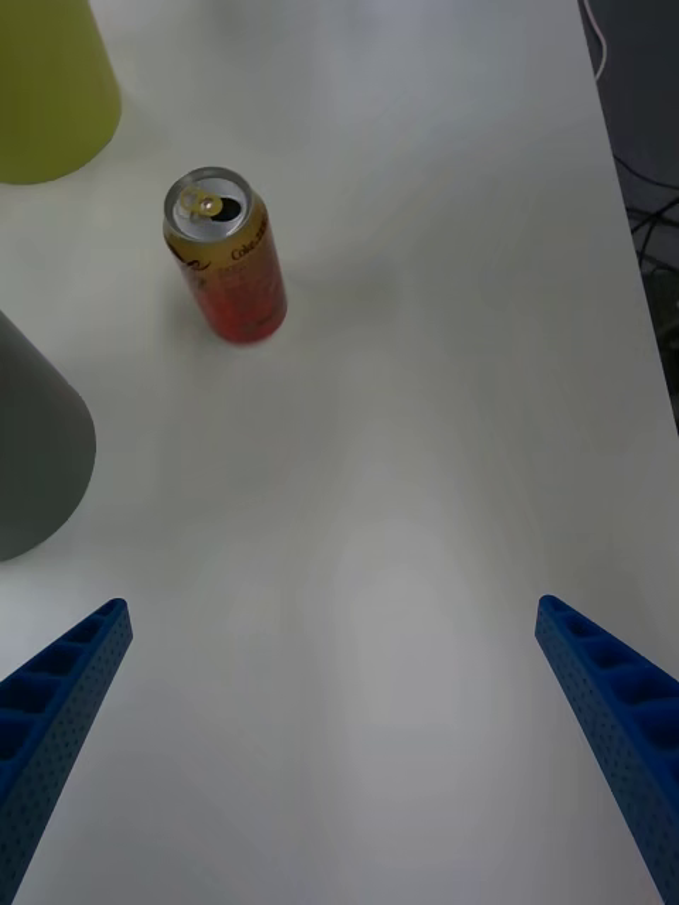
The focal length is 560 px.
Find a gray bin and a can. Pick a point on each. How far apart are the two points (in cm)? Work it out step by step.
Gray bin: at (36, 454), depth ≈ 33.9 cm
Can: at (228, 258), depth ≈ 33.0 cm
Offset across the image ≈ 16.8 cm
Depth offset = 33.9 - 33.0 = 0.9 cm
Total distance = √(offset across the image² + depth offset²) = √(16.8² + 0.9²) = 16.8 cm
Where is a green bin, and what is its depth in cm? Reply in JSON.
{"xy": [51, 85], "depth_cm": 41.7}
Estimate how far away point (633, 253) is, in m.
0.429
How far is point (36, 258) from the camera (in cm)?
46.9
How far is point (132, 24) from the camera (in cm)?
53.7
